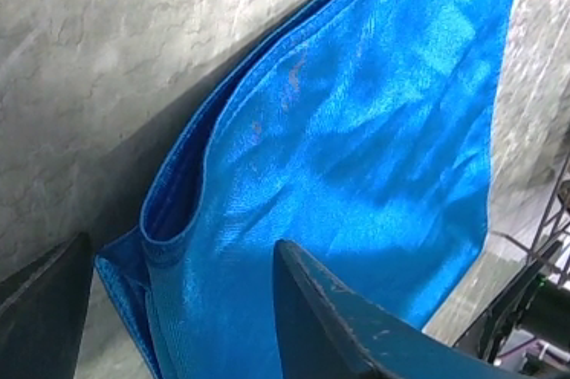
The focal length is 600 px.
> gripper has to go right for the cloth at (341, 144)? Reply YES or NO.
YES
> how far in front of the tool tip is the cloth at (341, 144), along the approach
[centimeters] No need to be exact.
7 centimeters
